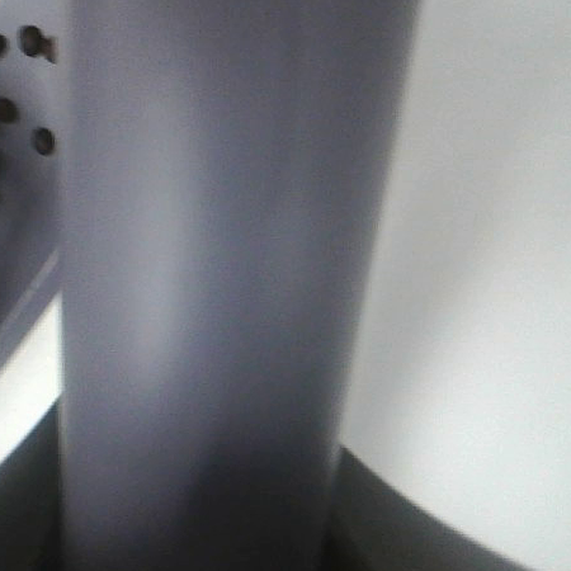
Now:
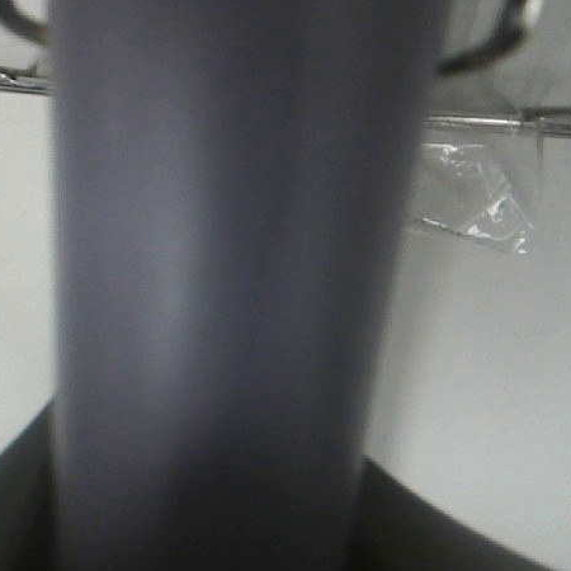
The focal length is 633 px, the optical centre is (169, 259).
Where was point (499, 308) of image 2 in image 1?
out of view
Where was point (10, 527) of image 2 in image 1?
on the gripper
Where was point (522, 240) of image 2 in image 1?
out of view
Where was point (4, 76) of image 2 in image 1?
out of view
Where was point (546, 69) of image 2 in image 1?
out of view
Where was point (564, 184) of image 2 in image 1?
out of view
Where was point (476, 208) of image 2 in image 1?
out of view
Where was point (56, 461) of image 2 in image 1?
on the gripper
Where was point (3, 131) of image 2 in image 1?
out of view
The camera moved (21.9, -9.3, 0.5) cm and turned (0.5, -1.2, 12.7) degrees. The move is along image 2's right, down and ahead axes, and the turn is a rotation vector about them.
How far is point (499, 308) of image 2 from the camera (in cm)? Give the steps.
Match in image 1: out of view, so can't triangulate
Depth ≈ 15.2 cm
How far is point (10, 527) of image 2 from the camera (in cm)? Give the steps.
Match in image 1: it moves with the camera, so can't triangulate
Depth ≈ 6.9 cm
